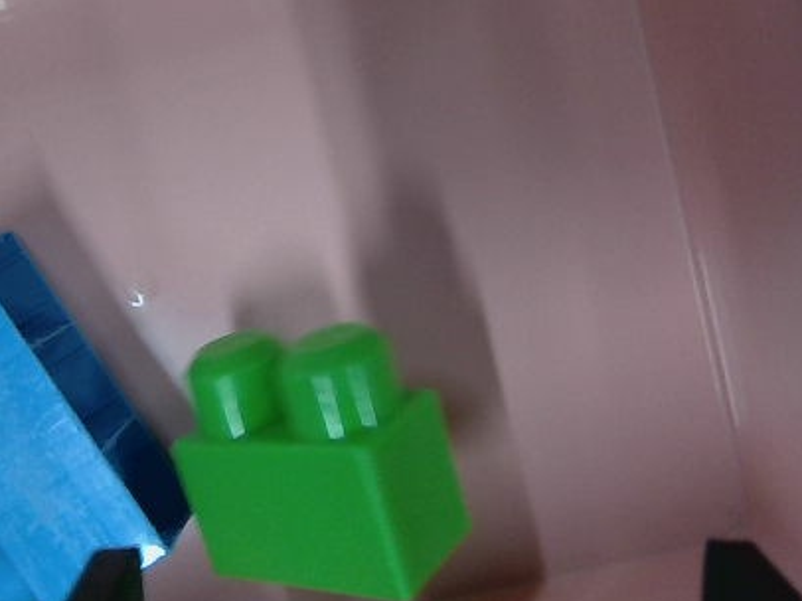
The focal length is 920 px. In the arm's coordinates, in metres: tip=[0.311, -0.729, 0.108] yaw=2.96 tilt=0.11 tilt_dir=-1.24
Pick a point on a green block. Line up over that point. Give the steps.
Green block: pixel (317, 471)
Spot straight below the gripper: (413, 467)
Error right in the picture ≈ -0.024 m
Error up in the picture ≈ 0.001 m
Picture right, in the arm's axes = (cos(yaw), sin(yaw)) = (cos(2.96), sin(2.96)) = (-0.984, 0.181)
Picture up, in the arm's axes = (-sin(yaw), cos(yaw)) = (-0.181, -0.984)
Move = error right × picture right + error up × picture up = -0.024 × (-0.984, 0.181) + 0.001 × (-0.181, -0.984) = (0.023, -0.005) m
Target = tip + move = (0.311, -0.729) + (0.023, -0.005) = (0.334, -0.734) m
Distance to move = √(0.023² + (-0.005)²) = 0.024 m
Already lined up (within 0.02 m)? 0.024 ≥ 0.02, so no
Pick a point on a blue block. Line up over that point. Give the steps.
Blue block: pixel (32, 441)
Spot straight below the gripper: (413, 467)
Error right in the picture ≈ -0.098 m
Error up in the picture ≈ 0.005 m
Picture right, in the arm's axes = (cos(yaw), sin(yaw)) = (cos(2.96), sin(2.96)) = (-0.984, 0.181)
Picture up, in the arm's axes = (-sin(yaw), cos(yaw)) = (-0.181, -0.984)
Move = error right × picture right + error up × picture up = -0.098 × (-0.984, 0.181) + 0.005 × (-0.181, -0.984) = (0.096, -0.023) m
Target = tip + move = (0.311, -0.729) + (0.096, -0.023) = (0.407, -0.752) m
Distance to move = √(0.096² + (-0.023)²) = 0.099 m
Already lined up (within 0.02 m)? 0.099 ≥ 0.02, so no
